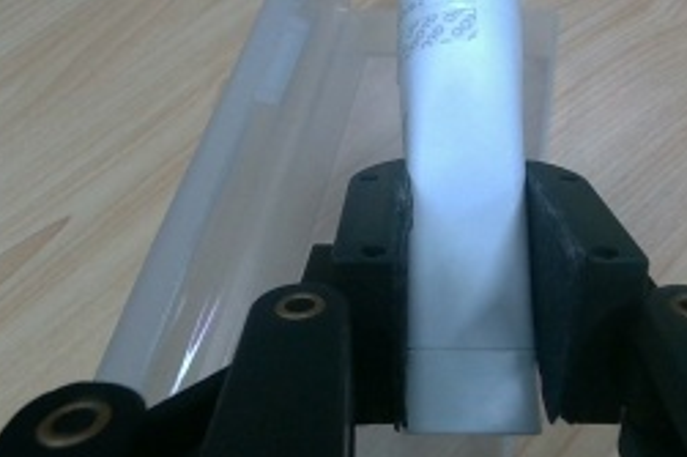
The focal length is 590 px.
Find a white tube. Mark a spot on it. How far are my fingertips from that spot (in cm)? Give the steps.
Where the fingertips would meet: pixel (461, 228), depth ≈ 11.2 cm
White tube: pixel (458, 181), depth ≈ 9.5 cm
Forward = object depth − fingertip depth = 9.5 − 11.2 = -1.7 cm
Right of the fingertips ≈ -0.2 cm
Down from the fingertips ≈ -0.8 cm
Total distance = √(forward² + right² + down²) = √((-1.7)² + (-0.2)² + (-0.8)²) = 1.9 cm
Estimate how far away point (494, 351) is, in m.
0.09
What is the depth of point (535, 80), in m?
0.20
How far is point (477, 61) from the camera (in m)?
0.10
